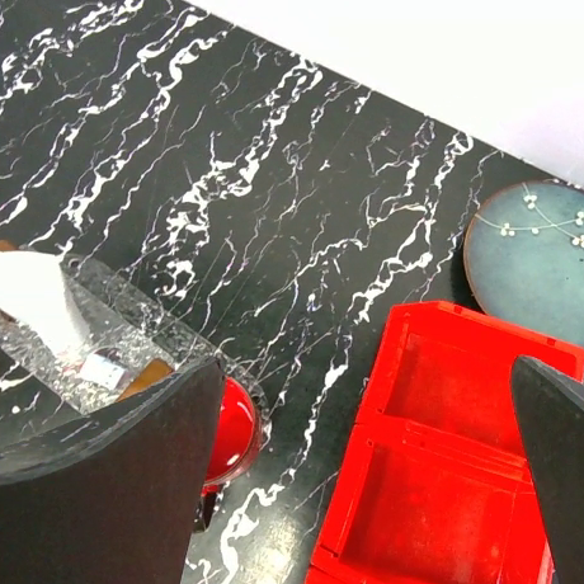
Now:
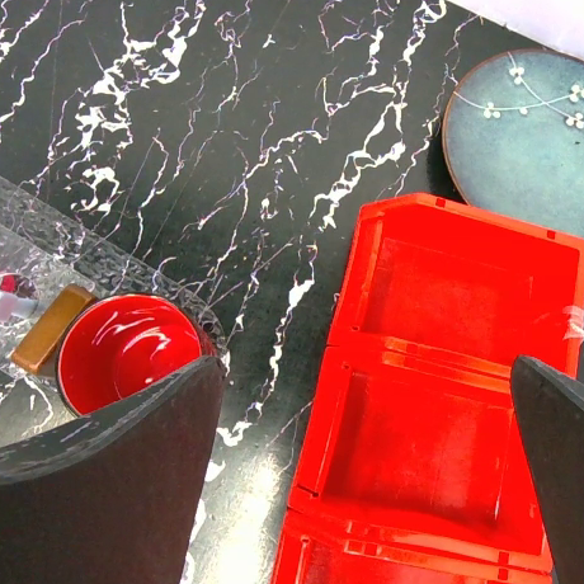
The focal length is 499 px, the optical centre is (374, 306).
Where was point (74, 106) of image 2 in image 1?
[166, 211]
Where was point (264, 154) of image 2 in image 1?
[314, 256]
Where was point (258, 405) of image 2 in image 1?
[291, 471]
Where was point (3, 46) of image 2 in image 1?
[119, 163]
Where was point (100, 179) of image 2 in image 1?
[180, 270]
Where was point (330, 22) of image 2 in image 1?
[376, 151]
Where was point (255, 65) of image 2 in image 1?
[313, 184]
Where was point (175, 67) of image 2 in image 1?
[248, 183]
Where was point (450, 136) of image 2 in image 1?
[470, 250]
